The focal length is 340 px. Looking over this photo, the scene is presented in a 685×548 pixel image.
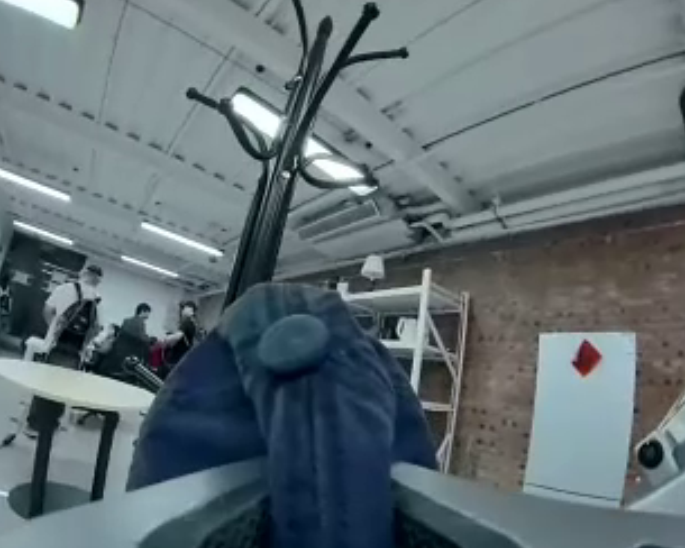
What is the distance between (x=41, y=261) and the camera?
4262mm

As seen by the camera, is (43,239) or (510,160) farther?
(43,239)

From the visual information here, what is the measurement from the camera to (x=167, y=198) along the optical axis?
386.7 cm

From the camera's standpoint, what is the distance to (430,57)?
175.6 centimetres

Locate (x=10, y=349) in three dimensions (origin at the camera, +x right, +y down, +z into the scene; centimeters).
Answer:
(-526.1, 116.8, 389.5)

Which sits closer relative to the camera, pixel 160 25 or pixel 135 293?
pixel 160 25

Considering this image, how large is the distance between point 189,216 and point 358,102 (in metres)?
3.102

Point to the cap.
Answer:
(313,436)

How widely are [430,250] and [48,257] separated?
5.650 m

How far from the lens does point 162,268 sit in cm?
483.9

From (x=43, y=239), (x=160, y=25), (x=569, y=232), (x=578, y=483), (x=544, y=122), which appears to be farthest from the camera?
(x=43, y=239)

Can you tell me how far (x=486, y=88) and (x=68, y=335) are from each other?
3635mm

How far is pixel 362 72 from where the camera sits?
1949 millimetres

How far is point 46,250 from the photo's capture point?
4301 millimetres

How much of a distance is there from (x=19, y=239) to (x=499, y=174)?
6.584 metres

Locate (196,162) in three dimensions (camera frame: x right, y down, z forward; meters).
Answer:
(-1.438, -1.120, 3.105)

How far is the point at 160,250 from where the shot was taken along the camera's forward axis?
188.32 inches

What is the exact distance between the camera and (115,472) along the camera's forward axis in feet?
6.517
